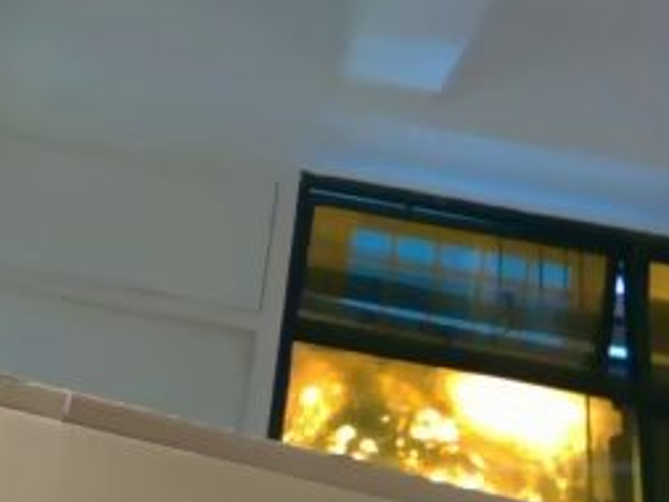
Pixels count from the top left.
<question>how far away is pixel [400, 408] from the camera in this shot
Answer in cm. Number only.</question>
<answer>266</answer>
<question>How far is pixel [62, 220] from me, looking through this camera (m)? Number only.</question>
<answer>2.57</answer>
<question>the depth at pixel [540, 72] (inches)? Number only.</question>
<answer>101</answer>
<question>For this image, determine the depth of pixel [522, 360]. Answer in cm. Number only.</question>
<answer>278</answer>
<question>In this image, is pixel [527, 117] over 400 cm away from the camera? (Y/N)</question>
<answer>N</answer>
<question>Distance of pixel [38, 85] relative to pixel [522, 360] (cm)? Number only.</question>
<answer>169</answer>
